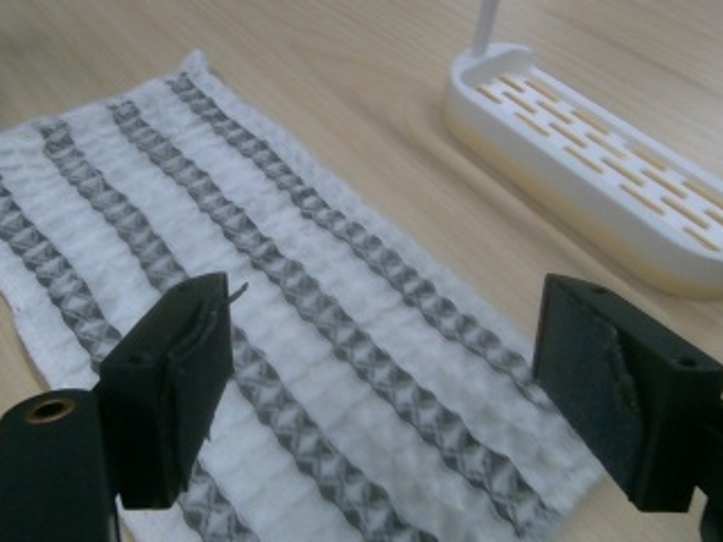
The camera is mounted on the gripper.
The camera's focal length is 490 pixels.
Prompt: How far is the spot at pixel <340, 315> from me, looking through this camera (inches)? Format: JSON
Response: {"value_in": 7.4}

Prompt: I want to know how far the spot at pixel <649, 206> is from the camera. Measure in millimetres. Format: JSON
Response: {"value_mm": 220}

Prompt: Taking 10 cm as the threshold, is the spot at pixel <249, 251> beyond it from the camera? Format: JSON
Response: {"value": true}

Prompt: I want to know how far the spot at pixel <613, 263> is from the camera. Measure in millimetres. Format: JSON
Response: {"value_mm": 214}

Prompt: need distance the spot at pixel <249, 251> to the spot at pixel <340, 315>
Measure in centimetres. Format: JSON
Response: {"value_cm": 4.7}

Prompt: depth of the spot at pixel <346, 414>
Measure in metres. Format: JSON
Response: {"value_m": 0.165}

